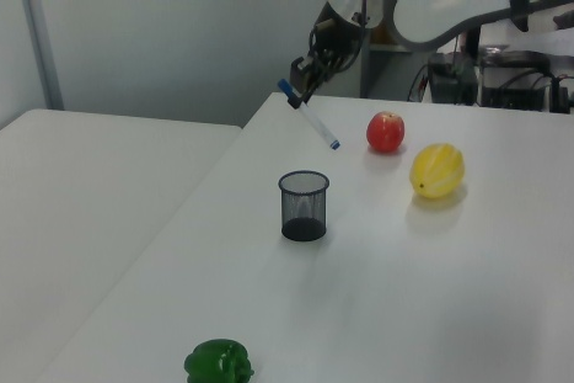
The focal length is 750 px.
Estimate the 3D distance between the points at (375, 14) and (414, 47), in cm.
11.8
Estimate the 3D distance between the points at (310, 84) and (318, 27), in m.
0.092
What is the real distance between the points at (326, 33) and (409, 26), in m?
0.185
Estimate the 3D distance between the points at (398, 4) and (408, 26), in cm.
2.9
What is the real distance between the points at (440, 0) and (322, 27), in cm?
22.4
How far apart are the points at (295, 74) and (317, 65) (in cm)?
3.5
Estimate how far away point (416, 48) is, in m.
0.946
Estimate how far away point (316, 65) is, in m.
1.113
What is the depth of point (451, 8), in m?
0.887
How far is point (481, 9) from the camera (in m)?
0.880
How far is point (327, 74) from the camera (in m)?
1.156
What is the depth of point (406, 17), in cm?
90.9
